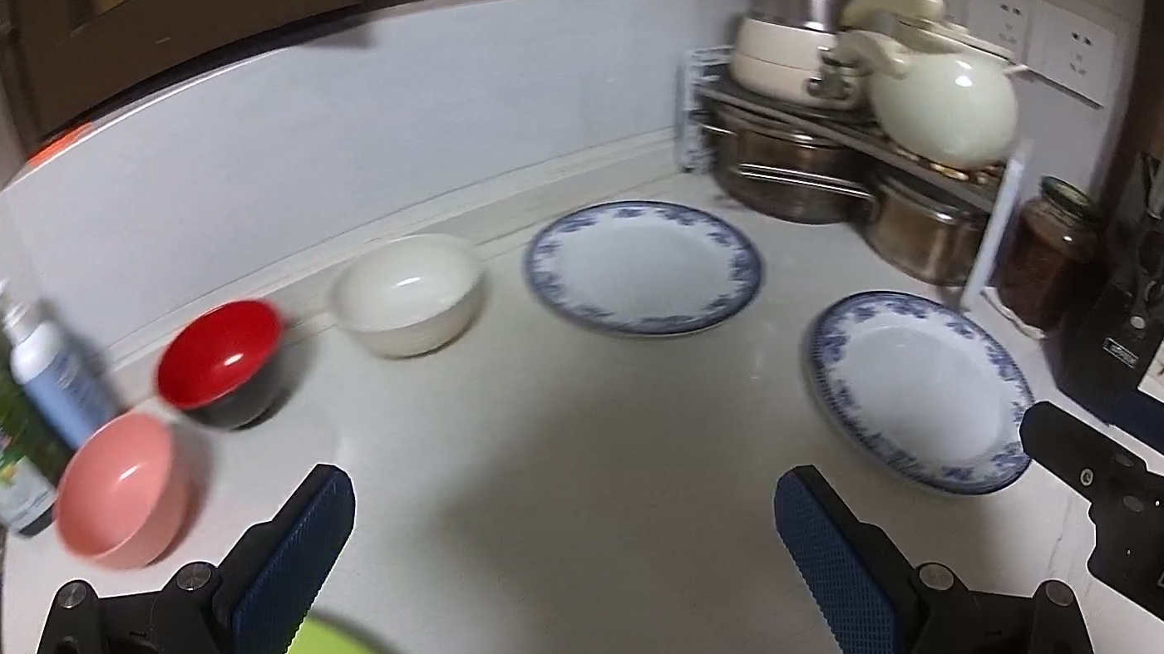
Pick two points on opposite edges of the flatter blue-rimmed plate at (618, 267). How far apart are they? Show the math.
Physical size ≈ 21.5 cm
Opposite edges: (525, 268), (762, 268)
Apparent size = 762 − 525 = 237 px
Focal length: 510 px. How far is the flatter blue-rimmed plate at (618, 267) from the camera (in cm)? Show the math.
Depth = focal length × physical size / apparent size = 510 × 21.5 / 237 = 46.3 cm
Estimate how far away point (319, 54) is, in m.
0.338
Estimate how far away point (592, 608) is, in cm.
23.5
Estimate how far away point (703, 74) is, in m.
0.538
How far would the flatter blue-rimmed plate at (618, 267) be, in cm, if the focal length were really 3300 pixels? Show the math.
Depth = focal length × physical size / apparent size = 3300 × 21.5 / 237 = 299.4 cm
